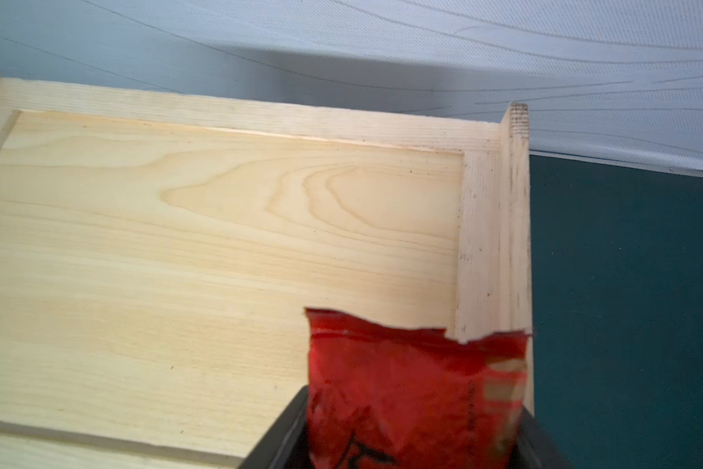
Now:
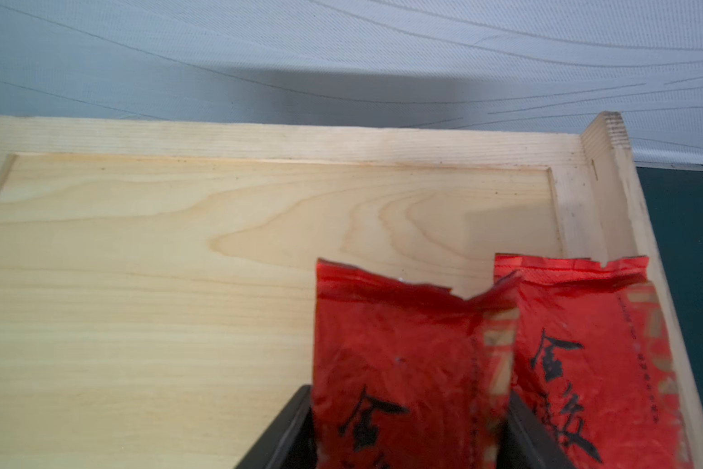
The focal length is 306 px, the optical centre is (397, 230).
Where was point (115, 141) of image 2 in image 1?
[95, 104]
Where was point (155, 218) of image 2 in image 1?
[119, 170]
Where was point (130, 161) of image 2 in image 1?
[106, 121]
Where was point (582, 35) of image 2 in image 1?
[560, 28]
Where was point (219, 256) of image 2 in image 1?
[165, 205]
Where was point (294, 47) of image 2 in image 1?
[285, 30]
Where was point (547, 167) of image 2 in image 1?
[461, 152]
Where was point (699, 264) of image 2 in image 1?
[682, 271]
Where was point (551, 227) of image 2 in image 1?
[454, 205]
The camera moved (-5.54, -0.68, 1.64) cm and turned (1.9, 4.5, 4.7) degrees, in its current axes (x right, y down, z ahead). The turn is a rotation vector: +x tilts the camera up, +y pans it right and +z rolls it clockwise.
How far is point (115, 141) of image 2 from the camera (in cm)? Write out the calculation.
Match in image 1: (95, 104)
Lens distortion: small, but non-square pixels can throw off triangulation
Estimated depth: about 14.2 cm
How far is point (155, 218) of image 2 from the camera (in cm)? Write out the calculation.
Match in image 1: (119, 170)
Lens distortion: small
Without the rotation = (119, 170) rotated by (-1.9, -4.5, -4.7) degrees = (69, 202)
Parallax in x = 69 - 155 = -86 px
Pixels from centre = 69 - 397 = -328 px
Depth = (focal length * move right - pixels from centre * move ahead) / parallax = (306 * (-5.54) - (-328) * 1.64) / (-86) = (-1695.24 - (-537.92)) / (-86) = -1157.32 / (-86) = 13.5 cm
